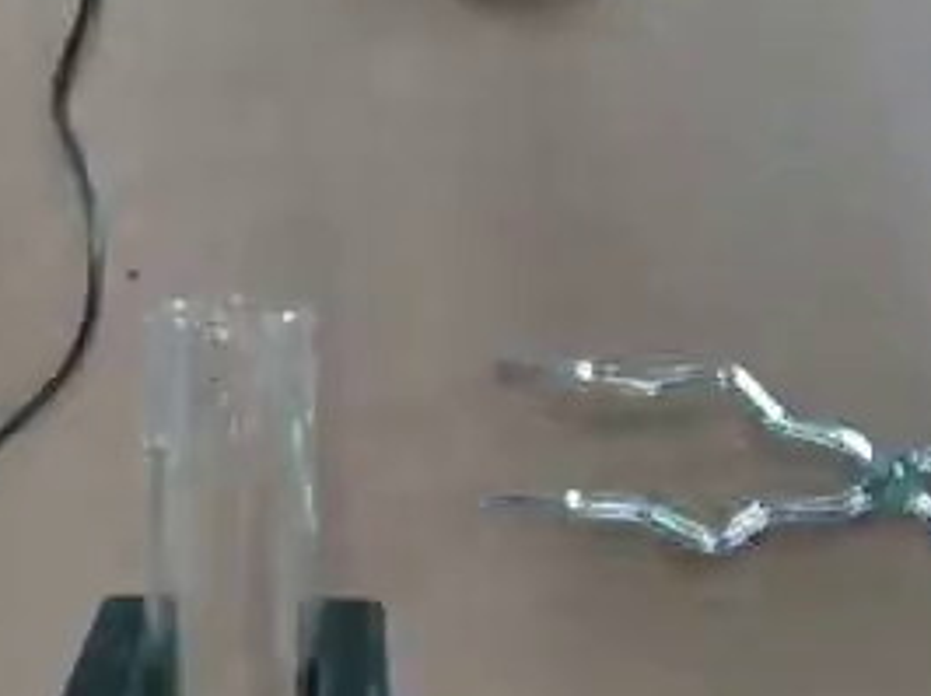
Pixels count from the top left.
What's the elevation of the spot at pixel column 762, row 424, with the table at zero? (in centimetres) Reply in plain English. It's 0.0cm up.
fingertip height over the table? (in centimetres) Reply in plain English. I'd estimate 24.3cm.
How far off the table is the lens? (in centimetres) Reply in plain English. The camera is at 40.7cm.
